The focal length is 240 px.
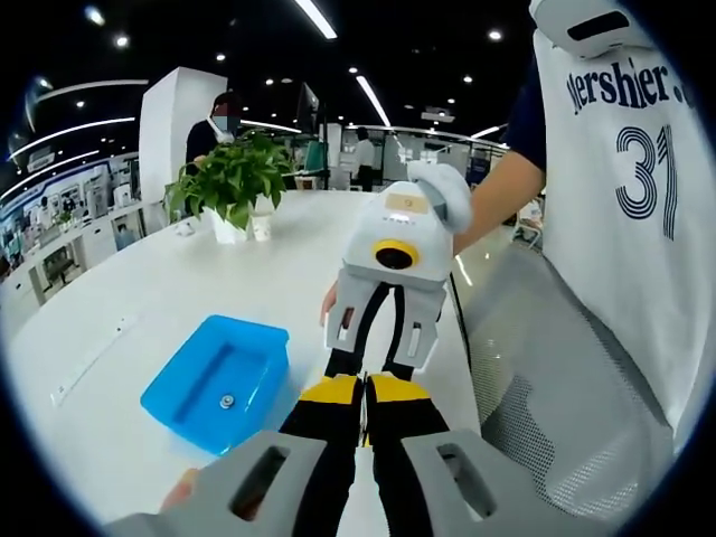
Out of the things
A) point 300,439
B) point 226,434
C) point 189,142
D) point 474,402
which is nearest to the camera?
point 300,439

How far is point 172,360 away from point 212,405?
68 mm

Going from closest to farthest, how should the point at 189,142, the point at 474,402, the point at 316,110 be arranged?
the point at 474,402 → the point at 189,142 → the point at 316,110

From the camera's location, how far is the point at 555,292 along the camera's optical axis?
0.225 meters

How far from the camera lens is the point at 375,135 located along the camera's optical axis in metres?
5.149

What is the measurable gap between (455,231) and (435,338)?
0.080 m

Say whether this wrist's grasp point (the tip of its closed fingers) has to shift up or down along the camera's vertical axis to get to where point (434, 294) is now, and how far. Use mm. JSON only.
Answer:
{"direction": "up", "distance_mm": 40}

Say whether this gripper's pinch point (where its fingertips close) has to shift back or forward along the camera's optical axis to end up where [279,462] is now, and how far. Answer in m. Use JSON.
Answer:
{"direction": "back", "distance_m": 0.068}

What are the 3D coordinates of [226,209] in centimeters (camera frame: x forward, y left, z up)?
(53.6, 35.7, 16.0)

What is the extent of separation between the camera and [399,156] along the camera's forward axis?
531.3 cm

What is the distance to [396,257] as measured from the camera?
0.148 meters

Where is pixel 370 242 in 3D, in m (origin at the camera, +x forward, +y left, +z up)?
(0.146, -0.006, 0.018)

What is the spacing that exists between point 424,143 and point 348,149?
1927 millimetres

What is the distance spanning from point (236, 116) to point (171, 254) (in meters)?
1.145

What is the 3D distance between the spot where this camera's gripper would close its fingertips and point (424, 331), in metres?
0.069

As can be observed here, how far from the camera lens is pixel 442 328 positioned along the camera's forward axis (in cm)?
35.8

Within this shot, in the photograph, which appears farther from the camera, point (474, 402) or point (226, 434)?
point (474, 402)

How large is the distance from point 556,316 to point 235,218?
2.298 feet

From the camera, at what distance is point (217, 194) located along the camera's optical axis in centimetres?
50.6

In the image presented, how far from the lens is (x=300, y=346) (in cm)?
31.2

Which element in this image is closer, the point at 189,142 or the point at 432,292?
the point at 432,292

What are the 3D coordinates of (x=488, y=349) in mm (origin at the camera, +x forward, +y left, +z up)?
(301, -188, -117)

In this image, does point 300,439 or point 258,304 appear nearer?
point 300,439

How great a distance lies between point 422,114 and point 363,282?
5.888 m

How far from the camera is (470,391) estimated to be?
0.803 ft

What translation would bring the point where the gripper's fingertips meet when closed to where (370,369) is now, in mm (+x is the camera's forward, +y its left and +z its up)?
(167, -8, -68)

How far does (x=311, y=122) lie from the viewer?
1.628m
